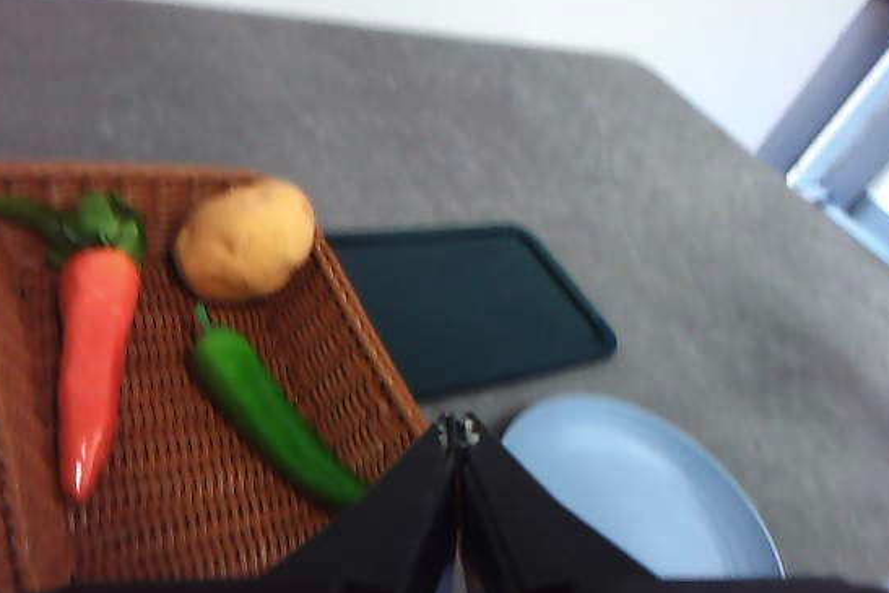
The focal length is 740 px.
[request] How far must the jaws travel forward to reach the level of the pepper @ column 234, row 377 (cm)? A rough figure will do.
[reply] I'd say 24 centimeters.
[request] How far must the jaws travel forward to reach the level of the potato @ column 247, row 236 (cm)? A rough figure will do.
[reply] I'd say 29 centimeters.
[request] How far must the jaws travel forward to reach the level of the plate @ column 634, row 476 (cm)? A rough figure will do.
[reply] I'd say 33 centimeters.
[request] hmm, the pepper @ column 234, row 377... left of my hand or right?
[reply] From what I can see, left.
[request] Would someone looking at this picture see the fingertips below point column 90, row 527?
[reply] No.
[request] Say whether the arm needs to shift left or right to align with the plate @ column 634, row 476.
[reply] Right, judging by the image.
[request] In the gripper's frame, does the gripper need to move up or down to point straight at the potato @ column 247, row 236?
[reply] In the gripper's frame, the vertical direction toward the potato @ column 247, row 236 is down.
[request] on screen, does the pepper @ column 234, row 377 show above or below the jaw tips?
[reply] The pepper @ column 234, row 377 appears above the jaw tips in the image.
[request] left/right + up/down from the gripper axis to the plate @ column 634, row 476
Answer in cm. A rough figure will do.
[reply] In the gripper's own frame, pointing the fingers straight at the plate @ column 634, row 476 calls for a shift of 12 centimeters to the right and 23 centimeters down.
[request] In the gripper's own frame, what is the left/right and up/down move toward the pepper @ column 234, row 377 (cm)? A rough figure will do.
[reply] It's 12 centimeters to the left and 11 centimeters down in the gripper's frame.
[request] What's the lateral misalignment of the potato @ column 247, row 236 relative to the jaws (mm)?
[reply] Close to 119 millimeters to the left.
